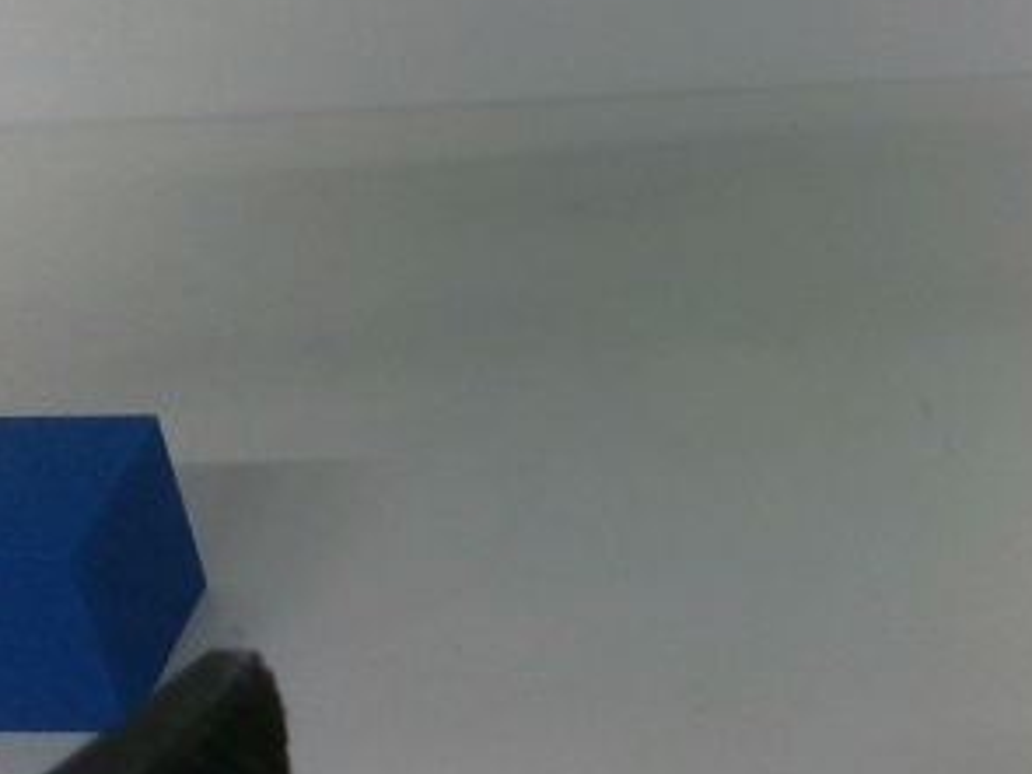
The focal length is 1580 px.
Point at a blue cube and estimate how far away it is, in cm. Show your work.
Pixel: (26, 572)
Opposite edges: (19, 417), (25, 732)
Apparent size = √((25 − 19)² + (732 − 417)²) = 315 px
Physical size ≈ 6.9 cm
Distance from the camera = focal length × physical size / apparent size = 1580 × 6.9 / 315 = 34.6 cm
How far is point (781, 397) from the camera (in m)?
0.441
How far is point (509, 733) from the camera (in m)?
0.334
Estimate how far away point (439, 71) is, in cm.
62.5
